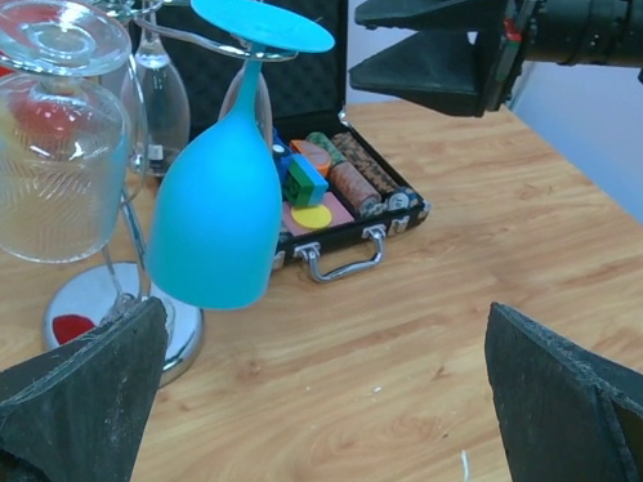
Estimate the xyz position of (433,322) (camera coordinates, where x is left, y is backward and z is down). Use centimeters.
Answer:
(-12.7, -62.9, 9.3)

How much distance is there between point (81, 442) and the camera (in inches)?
3.89

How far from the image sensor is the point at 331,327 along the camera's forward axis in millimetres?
591

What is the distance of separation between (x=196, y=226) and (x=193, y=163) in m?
0.04

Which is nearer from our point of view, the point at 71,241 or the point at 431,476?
the point at 71,241

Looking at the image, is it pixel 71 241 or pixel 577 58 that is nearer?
pixel 71 241

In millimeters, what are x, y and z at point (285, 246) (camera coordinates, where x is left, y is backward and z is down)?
(39, -609, 6)

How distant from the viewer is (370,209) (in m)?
0.69

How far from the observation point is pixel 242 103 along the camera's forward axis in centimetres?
30.8

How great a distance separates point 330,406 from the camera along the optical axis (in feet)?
1.72

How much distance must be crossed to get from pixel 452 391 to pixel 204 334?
0.845 ft

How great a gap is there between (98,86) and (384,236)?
46.1 cm

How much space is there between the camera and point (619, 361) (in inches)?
25.49

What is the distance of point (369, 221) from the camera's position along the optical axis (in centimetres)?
67.4

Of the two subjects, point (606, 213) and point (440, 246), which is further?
point (606, 213)

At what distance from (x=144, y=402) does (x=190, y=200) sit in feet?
0.66

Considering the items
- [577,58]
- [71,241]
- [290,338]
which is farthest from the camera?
[290,338]

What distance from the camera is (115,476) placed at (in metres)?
0.12

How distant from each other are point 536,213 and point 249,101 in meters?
0.64

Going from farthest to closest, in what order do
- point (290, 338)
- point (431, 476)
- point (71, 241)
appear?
point (290, 338) → point (431, 476) → point (71, 241)

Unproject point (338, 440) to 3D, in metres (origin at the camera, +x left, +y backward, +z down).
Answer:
(-0.015, -0.499, 0.179)

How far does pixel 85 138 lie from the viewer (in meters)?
0.25

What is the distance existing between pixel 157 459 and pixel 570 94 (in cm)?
90.9
